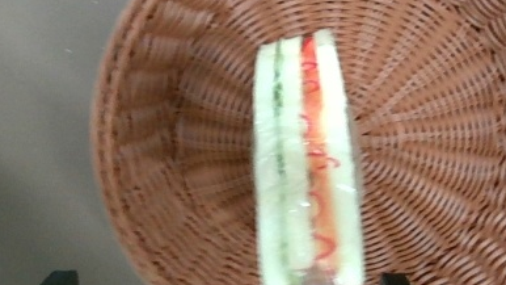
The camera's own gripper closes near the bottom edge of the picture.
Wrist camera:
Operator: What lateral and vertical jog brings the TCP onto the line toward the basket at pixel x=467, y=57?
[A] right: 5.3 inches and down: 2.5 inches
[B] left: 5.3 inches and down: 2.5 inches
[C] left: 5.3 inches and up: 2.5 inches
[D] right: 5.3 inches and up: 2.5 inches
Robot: D
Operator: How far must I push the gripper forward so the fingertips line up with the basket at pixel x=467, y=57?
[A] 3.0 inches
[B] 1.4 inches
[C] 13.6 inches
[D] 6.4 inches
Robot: D
